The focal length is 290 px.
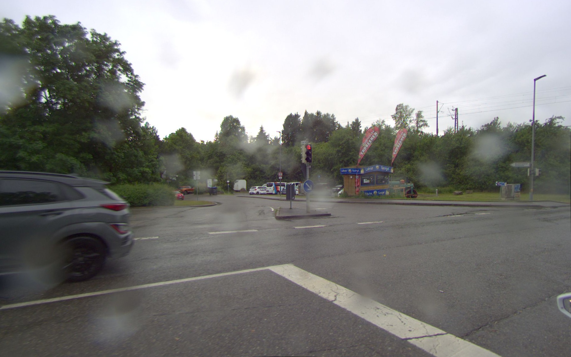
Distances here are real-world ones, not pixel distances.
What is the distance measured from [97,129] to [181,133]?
152 ft

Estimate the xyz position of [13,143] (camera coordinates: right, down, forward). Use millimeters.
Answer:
(-16376, -2114, 17492)

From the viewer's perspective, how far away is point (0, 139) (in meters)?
17.0

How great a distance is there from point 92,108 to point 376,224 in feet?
71.4

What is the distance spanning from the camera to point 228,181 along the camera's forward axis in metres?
59.6

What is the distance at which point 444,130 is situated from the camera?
53111mm

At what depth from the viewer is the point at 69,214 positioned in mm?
4175

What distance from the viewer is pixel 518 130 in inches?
1654

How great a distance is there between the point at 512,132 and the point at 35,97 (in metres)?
58.8

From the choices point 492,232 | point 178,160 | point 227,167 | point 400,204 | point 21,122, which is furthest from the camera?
point 178,160

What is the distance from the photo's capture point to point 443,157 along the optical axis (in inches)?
1792

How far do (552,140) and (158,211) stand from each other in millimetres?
51973

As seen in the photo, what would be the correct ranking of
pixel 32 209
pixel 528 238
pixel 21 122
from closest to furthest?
pixel 32 209, pixel 528 238, pixel 21 122

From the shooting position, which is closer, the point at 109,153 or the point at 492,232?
the point at 492,232

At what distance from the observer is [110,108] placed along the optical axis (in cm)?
2152

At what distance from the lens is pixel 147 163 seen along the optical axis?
22.8m

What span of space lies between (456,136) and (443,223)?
40.6m

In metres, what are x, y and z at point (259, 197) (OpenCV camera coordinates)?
(-3.70, 2.12, 38.41)

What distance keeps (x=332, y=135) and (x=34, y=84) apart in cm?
5712

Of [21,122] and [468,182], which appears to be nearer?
[21,122]

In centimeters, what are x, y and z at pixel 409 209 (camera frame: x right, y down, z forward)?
(645, 148, 1552)

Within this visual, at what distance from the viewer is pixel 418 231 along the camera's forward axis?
8756 mm
